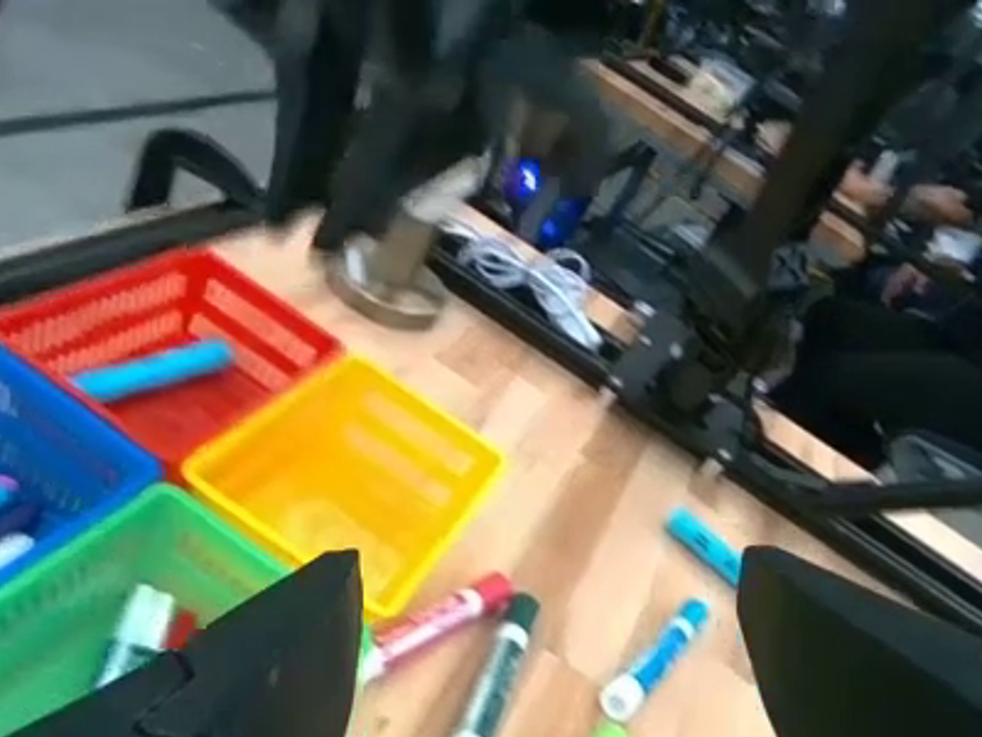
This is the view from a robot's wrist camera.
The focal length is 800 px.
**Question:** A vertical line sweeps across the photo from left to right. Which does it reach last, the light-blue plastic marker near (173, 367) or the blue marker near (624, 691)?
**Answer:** the blue marker

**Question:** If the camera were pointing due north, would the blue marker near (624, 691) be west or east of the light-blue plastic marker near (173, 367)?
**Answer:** east

